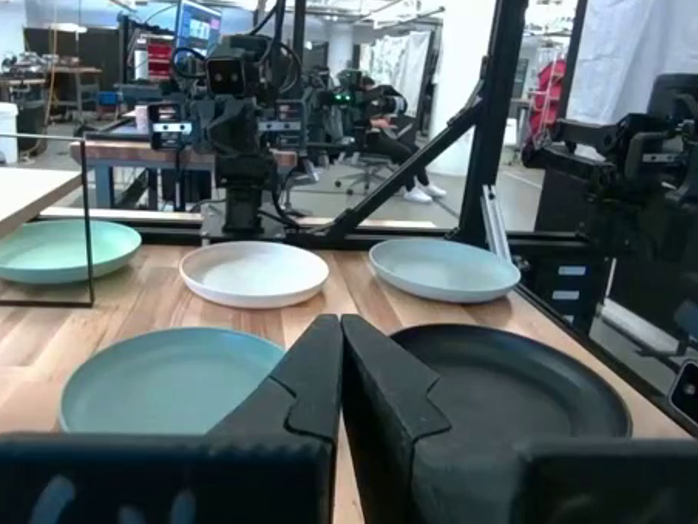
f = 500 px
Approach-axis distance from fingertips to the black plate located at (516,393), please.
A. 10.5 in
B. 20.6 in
A
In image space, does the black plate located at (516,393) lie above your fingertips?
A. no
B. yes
A
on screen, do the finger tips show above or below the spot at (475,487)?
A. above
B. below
A
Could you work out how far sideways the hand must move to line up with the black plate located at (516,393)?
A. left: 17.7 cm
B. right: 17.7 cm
B
